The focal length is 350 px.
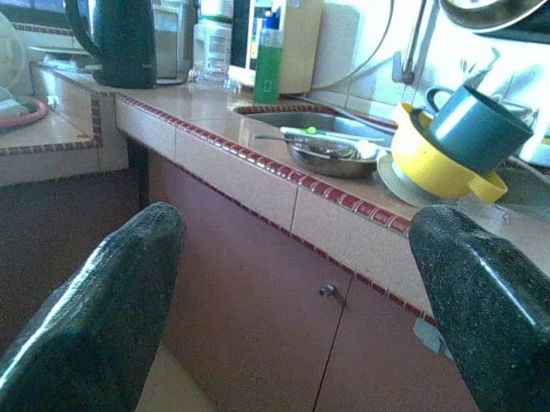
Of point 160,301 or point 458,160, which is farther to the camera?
point 458,160

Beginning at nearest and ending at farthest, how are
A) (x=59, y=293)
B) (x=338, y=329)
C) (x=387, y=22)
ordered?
(x=59, y=293), (x=338, y=329), (x=387, y=22)

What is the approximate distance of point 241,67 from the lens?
978 millimetres

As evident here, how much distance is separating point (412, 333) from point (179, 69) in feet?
3.54

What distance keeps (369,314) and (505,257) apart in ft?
1.29

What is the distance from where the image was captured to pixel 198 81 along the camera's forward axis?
1073 millimetres

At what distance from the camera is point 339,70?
3.117 feet

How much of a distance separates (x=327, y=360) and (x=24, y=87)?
1.12m

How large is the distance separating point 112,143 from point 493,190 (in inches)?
28.62

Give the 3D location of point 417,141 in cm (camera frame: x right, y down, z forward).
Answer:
(13.8, -5.9, 33.7)

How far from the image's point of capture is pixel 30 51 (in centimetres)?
101.8

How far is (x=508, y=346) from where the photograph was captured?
6.1cm

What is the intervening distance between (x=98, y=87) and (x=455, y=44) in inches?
30.95

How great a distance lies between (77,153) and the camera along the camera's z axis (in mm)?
725

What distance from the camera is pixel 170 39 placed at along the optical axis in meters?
1.02

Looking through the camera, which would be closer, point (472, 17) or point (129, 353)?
point (129, 353)

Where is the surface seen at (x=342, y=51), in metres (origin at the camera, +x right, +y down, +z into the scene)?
(0.181, -0.406, 0.932)

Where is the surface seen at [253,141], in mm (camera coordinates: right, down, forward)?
(-31, -89, 509)

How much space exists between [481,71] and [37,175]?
2.913 feet

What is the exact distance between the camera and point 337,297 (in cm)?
46.4

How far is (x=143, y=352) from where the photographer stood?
72 millimetres

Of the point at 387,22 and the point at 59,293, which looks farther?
the point at 387,22

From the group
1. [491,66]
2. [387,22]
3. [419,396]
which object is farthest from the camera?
[387,22]
